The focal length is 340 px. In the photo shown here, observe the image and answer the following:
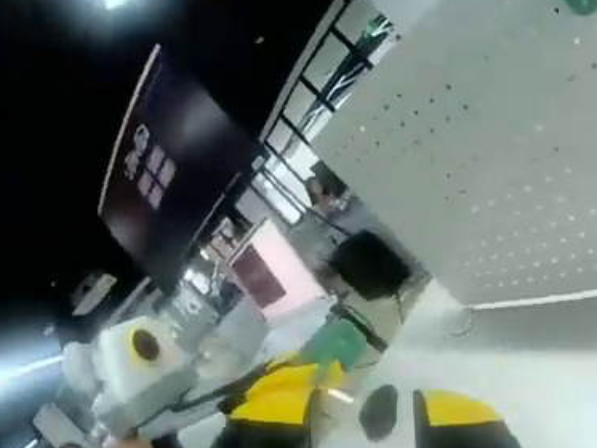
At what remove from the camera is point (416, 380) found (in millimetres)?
475

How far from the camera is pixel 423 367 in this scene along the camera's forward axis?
487 millimetres

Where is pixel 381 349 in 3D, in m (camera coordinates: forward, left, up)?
(0.899, -0.229, -0.361)

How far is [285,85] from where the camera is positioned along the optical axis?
4.578 meters

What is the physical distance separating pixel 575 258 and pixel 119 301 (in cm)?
623.9

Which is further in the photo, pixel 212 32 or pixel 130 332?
pixel 212 32

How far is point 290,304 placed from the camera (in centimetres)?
85.3

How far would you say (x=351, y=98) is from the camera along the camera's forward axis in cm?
36.7

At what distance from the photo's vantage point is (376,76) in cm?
32.0

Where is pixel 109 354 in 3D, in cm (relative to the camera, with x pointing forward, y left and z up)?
(18.6, 12.9, -8.2)

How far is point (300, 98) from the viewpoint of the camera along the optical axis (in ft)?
16.415

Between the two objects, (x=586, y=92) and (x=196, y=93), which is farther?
(x=196, y=93)

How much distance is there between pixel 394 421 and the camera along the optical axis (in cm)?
43.2

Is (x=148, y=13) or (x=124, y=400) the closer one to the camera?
(x=124, y=400)

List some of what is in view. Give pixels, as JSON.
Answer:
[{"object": "green hook", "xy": [336, 343]}]

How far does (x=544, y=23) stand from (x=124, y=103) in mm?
3275

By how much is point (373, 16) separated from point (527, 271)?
383.3 cm

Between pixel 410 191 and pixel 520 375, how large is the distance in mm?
272
